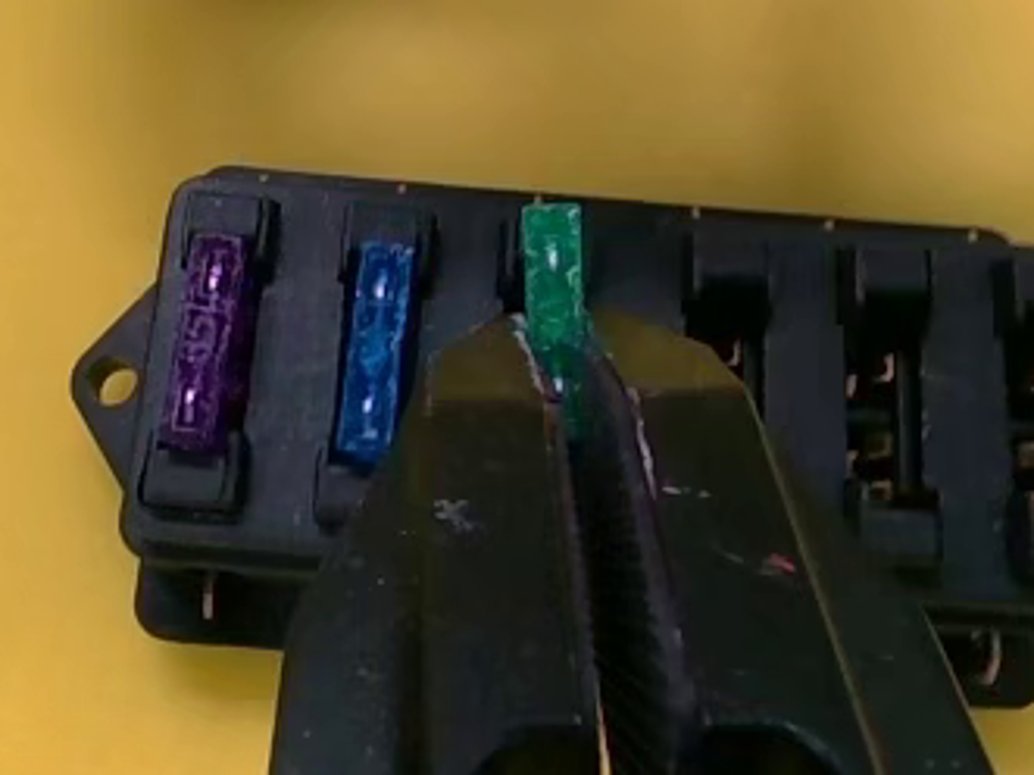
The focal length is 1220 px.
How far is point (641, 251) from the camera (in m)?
0.12
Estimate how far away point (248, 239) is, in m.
0.12
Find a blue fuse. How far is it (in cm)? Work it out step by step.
Location: (385, 267)
Opposite edges: (362, 467), (389, 240)
Size in the image = √((389 − 362)² + (467 − 240)²) = 229 px
Physical size ≈ 2.2 cm
Distance from the camera = focal length × physical size ÷ size in the image = 1220 × 2.2 ÷ 229 = 11.7 cm
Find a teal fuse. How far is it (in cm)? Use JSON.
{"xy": [551, 226], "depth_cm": 10.7}
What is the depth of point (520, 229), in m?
0.12
